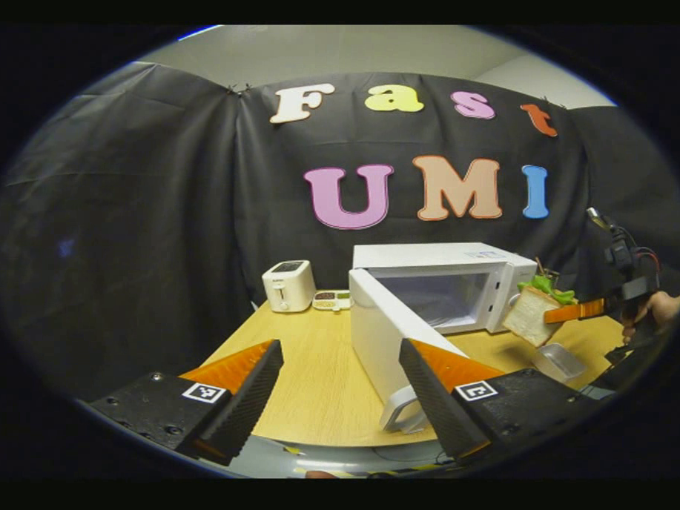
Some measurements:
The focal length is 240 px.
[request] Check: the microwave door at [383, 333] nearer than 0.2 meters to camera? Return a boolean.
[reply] False
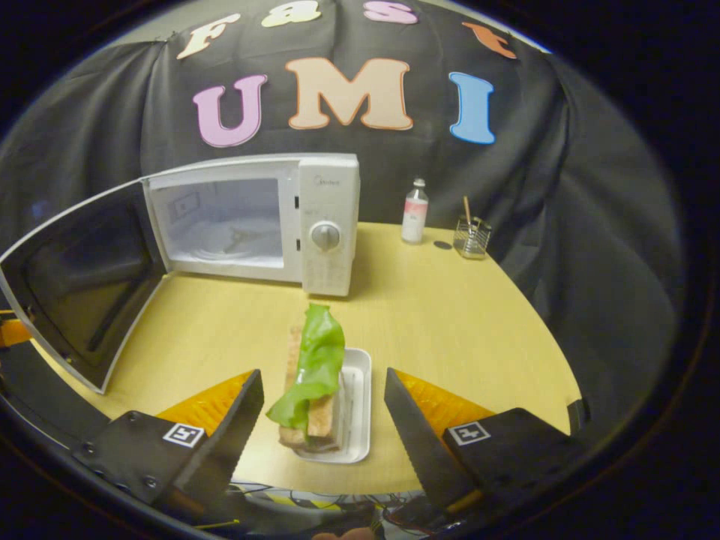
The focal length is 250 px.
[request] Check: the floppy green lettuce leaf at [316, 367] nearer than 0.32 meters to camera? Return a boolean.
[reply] True
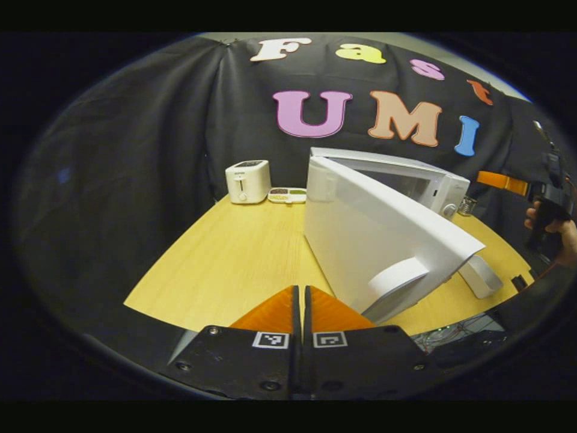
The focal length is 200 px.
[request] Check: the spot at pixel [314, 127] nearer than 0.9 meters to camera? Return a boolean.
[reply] True
